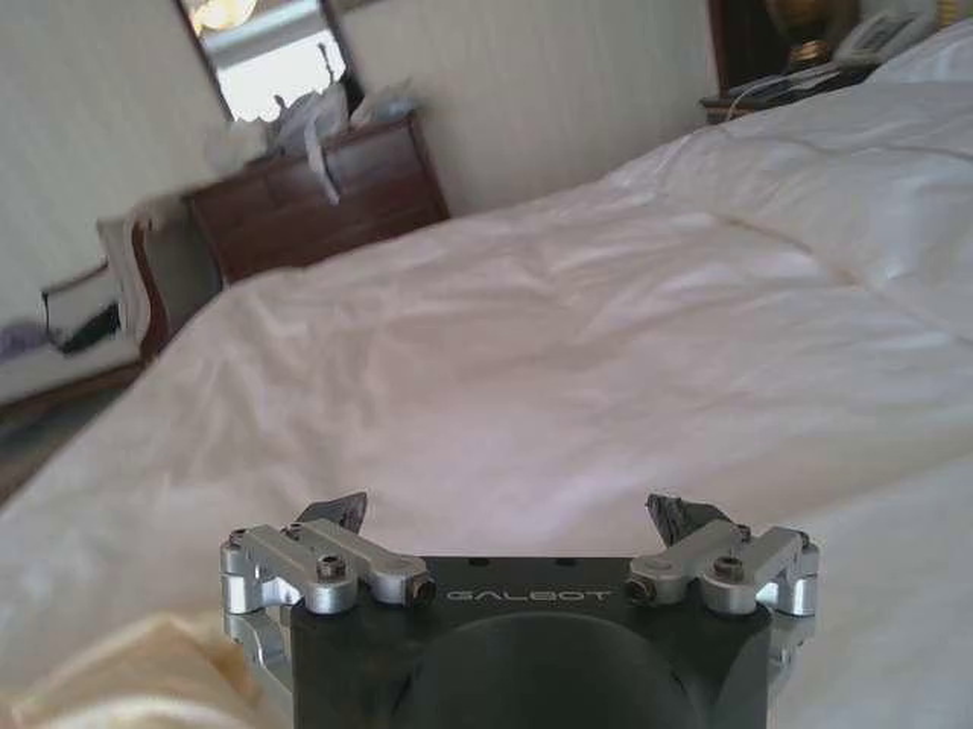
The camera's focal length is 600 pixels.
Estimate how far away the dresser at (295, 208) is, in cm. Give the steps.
Actual span ≈ 113.9 cm
Edges: (206, 238), (430, 165)
Span in pixels = √((430 - 206)² + (238 - 165)²) = 236 px
Depth = focal length · actual span / span in pixels = 600 · 113.9 / 236 = 289.6 cm
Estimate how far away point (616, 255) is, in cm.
87.3
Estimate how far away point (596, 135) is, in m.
3.25
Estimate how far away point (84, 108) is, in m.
3.04
